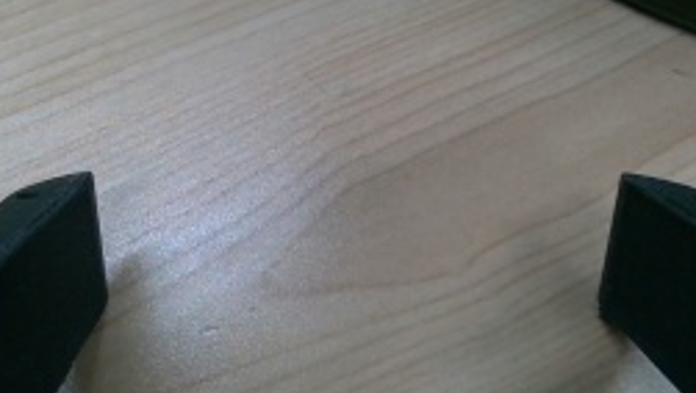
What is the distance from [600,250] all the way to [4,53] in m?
0.142

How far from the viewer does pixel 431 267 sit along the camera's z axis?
0.125 metres

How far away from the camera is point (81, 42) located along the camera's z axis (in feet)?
0.456

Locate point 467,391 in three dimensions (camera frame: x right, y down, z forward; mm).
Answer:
(22, 36, 115)

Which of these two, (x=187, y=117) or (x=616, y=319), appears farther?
(x=187, y=117)

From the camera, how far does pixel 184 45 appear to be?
0.464 feet

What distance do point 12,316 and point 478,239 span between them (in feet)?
0.295

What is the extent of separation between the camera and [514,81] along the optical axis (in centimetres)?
14.6

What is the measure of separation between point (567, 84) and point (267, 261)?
0.083 metres

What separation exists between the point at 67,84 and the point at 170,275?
5.4 cm

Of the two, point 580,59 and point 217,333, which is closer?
point 217,333

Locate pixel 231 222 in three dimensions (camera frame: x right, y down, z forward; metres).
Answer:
(-0.024, 0.005, 0.124)

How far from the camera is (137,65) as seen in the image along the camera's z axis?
0.452ft

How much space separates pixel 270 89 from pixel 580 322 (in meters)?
0.082

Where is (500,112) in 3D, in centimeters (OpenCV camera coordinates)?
(3.5, -2.0, 14.2)

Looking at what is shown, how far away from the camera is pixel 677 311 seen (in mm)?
86

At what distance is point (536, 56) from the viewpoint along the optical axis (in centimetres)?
15.0

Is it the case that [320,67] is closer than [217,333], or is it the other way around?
[217,333]

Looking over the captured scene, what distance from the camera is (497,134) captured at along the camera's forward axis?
0.458 feet

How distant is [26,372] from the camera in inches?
2.78

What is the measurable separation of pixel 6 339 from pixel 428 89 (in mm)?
104
